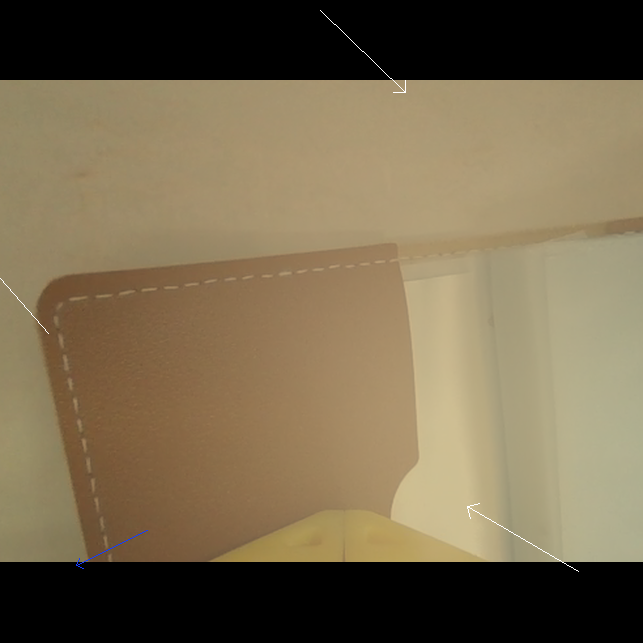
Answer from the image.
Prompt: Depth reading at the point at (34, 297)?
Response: approximately 80 millimetres

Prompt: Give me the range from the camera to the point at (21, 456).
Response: approximately 80 millimetres

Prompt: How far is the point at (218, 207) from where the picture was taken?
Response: approximately 87 millimetres

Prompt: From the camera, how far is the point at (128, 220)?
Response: approximately 83 millimetres

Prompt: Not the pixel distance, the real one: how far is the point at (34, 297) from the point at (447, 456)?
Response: approximately 76 millimetres

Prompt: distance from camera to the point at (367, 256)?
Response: approximately 87 millimetres

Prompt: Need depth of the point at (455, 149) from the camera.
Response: approximately 98 millimetres

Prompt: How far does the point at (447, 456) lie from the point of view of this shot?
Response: approximately 96 millimetres

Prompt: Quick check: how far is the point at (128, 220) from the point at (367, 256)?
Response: approximately 39 millimetres

